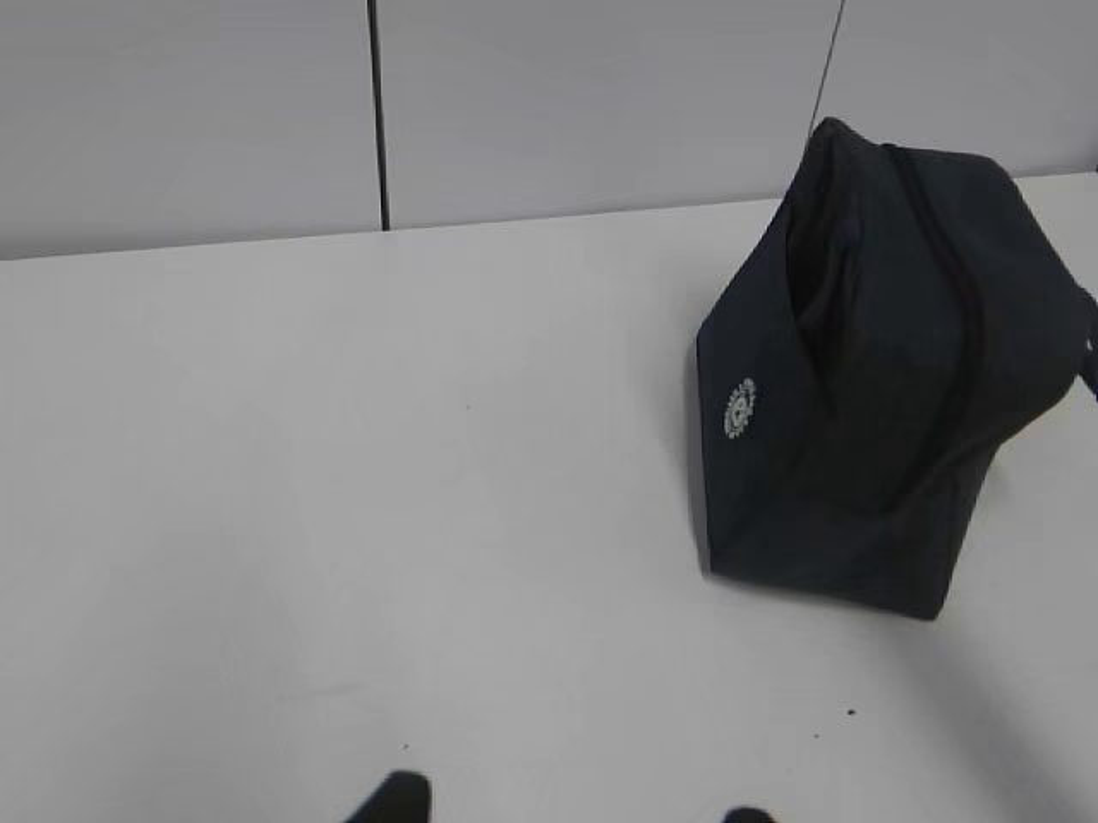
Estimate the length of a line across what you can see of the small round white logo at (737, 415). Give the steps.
Actual size ≈ 3.2 cm
Edges: (730, 437), (749, 380)
Size in pixels = √((749 - 730)² + (437 - 380)²) = 60 px
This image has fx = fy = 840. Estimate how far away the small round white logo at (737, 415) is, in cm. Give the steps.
Depth = focal length · actual size / size in pixels = 840 · 3.2 / 60 = 44.8 cm
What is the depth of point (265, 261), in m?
0.571
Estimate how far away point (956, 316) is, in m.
0.346
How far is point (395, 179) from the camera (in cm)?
58.9
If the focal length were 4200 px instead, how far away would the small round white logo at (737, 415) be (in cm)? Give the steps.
Depth = focal length · actual size / size in pixels = 4200 · 3.2 / 60 = 224.0 cm
